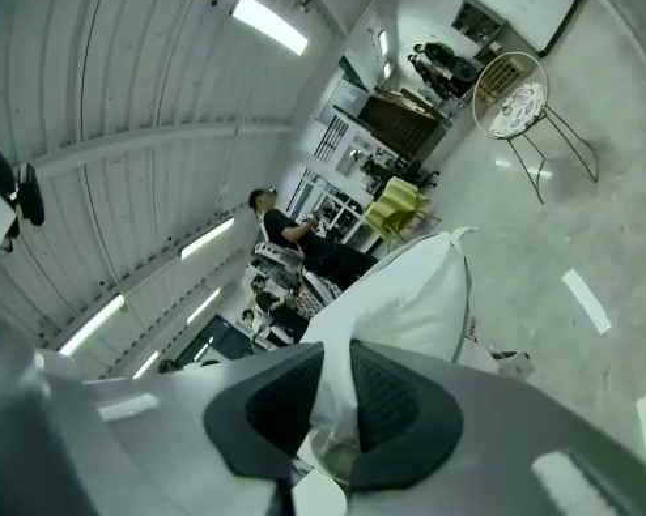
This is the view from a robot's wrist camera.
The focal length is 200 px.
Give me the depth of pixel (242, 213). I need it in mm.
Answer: Approximately 4109 millimeters.
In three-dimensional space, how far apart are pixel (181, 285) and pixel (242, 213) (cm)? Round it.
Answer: Approximately 202 centimeters.
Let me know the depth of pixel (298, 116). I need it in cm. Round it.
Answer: Approximately 332 centimeters.
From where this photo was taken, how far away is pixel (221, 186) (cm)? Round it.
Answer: Approximately 299 centimeters.
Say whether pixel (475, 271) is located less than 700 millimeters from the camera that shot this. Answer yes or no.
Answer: No.
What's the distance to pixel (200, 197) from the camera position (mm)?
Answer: Approximately 2755 millimeters.
